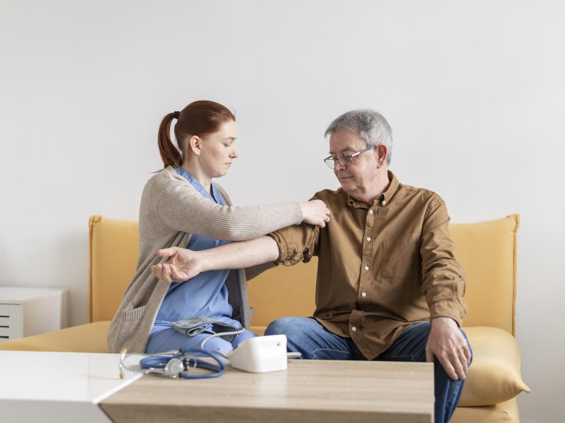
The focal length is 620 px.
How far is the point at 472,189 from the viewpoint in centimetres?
269

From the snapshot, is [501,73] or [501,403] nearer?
[501,403]

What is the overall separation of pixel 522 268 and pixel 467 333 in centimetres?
52

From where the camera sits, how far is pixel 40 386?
1.19 metres

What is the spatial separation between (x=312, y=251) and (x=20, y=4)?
2.17 meters

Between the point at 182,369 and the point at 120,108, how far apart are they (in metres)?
2.05

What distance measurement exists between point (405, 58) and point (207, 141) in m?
1.18

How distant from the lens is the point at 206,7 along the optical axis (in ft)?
9.62

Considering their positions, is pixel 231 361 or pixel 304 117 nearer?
pixel 231 361

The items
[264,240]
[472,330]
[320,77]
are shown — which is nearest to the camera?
[264,240]

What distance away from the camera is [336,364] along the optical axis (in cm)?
136

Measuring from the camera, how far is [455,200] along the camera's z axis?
106 inches

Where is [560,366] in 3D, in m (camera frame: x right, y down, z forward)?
(1.17, 0.65, 2.62)

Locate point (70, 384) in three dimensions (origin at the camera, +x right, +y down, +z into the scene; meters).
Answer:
(-0.41, 0.34, 1.20)

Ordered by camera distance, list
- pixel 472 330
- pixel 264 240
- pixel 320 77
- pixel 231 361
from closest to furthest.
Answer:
pixel 231 361 < pixel 264 240 < pixel 472 330 < pixel 320 77

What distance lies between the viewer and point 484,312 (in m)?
2.48

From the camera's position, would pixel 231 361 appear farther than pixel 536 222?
No

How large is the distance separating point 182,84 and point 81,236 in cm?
91

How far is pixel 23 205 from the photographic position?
3.13 meters

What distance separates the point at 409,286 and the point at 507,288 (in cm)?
75

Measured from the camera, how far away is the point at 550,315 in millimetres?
2633

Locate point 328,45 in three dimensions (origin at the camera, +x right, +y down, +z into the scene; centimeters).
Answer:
(21, -75, 281)

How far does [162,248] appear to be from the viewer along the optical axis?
1889 millimetres
